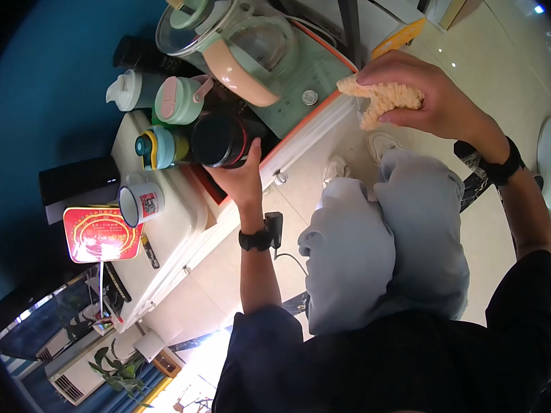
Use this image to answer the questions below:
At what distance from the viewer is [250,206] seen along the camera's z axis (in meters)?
0.344

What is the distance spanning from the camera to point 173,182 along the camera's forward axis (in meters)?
0.366

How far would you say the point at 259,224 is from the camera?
14.17 inches

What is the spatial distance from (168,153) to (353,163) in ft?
1.913

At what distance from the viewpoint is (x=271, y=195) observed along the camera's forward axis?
81.6cm

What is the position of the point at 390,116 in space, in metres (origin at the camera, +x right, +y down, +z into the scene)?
(0.117, -0.093, 0.181)

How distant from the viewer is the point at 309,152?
0.719 m

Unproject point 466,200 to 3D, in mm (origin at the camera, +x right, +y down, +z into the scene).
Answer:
(700, -24, 541)

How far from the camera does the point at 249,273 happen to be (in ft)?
1.202

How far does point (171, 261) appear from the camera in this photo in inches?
16.84

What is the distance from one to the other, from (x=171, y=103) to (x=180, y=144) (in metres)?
0.078

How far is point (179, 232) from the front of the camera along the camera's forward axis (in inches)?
14.76

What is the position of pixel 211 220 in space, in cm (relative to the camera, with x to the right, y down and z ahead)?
(-15.4, 3.3, 49.2)

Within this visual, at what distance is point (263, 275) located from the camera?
0.363 meters

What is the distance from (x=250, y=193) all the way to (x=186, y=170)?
159 mm
